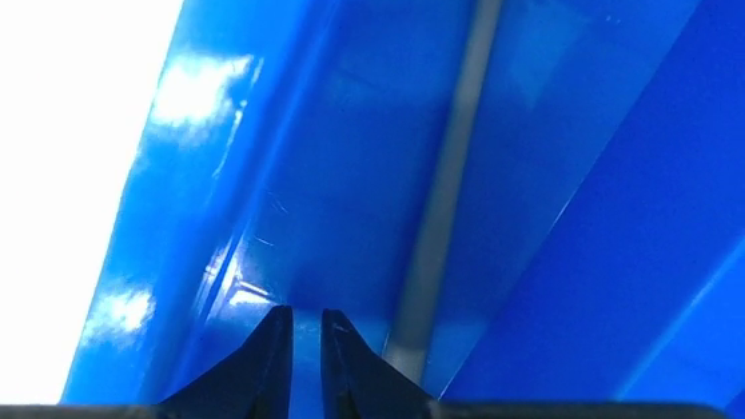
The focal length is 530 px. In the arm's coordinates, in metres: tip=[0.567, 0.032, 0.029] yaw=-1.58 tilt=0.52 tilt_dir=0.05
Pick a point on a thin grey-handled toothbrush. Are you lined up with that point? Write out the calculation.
Thin grey-handled toothbrush: at (407, 342)
Where the gripper would land: (305, 309)
Gap right in the image: about 0.030 m
Gap up in the image: about -0.008 m
Image right, in the arm's axes = (cos(yaw), sin(yaw)) = (cos(-1.58), sin(-1.58)) = (-0.009, -1.000)
Image up, in the arm's axes = (-sin(yaw), cos(yaw)) = (1.000, -0.009)
Move = gap right * image right + gap up * image up = 0.030 * (-0.009, -1.000) + (-0.008) * (1.000, -0.009) = (-0.008, -0.030) m
New position = tip + move = (0.567, 0.032) + (-0.008, -0.030) = (0.559, 0.002) m
Length of the move = sqrt((-0.008)^2 + (-0.030)^2) = 0.031 m
Lined up (within 0.02 m)? 0.031 >= 0.02, so no
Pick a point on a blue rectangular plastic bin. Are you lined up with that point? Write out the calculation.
Blue rectangular plastic bin: at (278, 184)
Where the gripper would land: (305, 309)
Gap right in the image: about -0.007 m
Gap up in the image: about 0.038 m
Image right, in the arm's axes = (cos(yaw), sin(yaw)) = (cos(-1.58), sin(-1.58)) = (-0.009, -1.000)
Image up, in the arm's axes = (-sin(yaw), cos(yaw)) = (1.000, -0.009)
Move = gap right * image right + gap up * image up = -0.007 * (-0.009, -1.000) + 0.038 * (1.000, -0.009) = (0.038, 0.007) m
New position = tip + move = (0.567, 0.032) + (0.038, 0.007) = (0.605, 0.039) m
Length of the move = sqrt(0.038^2 + 0.007^2) = 0.039 m
Lined up (within 0.02 m)? 0.039 >= 0.02, so no
